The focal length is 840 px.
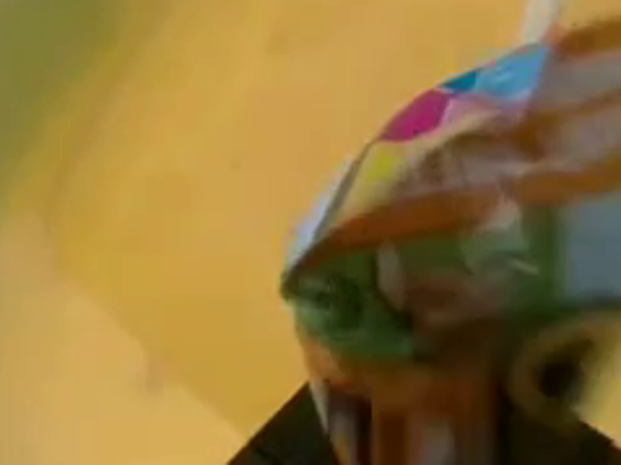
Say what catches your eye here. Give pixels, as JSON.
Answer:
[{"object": "red-orange multicoloured granola bar", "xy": [500, 201]}]

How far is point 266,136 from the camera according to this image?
0.208 metres

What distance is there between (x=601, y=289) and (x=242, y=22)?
0.156m

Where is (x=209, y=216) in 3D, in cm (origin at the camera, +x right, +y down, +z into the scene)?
(-2.6, -0.4, 21.4)

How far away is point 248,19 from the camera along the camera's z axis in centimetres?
20.4

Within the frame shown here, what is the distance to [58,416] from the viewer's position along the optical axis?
0.765 ft

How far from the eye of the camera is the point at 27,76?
0.687ft

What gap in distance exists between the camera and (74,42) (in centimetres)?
20.9

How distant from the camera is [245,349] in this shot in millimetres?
215

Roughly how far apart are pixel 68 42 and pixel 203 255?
0.207ft

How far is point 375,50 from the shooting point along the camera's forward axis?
7.78 inches

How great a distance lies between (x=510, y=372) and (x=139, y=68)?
0.166 meters

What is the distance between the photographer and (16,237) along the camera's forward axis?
22.9 cm

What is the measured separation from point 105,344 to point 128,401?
0.017 metres

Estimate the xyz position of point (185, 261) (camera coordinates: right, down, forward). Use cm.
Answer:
(-3.2, 0.7, 21.7)
